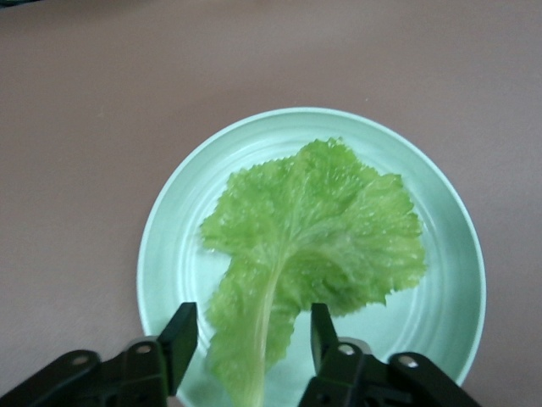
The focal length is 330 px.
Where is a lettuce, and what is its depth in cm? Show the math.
Position in the image: (315, 228)
Edge pixels: (208, 319), (394, 174)
Span in the image = √((394 − 208)² + (319 − 174)²) = 236 px
True span ≈ 14.1 cm
Distance = focal length × true span / span in the image = 330 × 14.1 / 236 = 19.7 cm
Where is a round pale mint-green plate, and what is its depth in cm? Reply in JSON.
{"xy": [434, 320], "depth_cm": 19.2}
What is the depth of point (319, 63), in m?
0.25
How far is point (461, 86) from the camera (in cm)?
25.4
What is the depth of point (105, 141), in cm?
22.7
